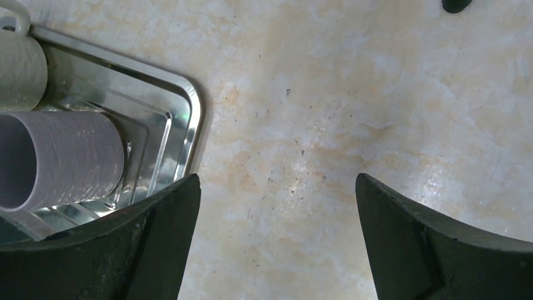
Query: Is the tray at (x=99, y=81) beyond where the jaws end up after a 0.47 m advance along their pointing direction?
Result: No.
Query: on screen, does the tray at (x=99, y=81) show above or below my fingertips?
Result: Above.
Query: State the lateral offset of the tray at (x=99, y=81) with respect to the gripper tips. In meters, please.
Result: Left 0.21 m.
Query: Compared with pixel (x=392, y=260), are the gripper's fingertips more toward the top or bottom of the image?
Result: Top.
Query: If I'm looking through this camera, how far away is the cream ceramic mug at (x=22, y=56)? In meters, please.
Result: 0.34 m.
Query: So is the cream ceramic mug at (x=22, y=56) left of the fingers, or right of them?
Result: Left.
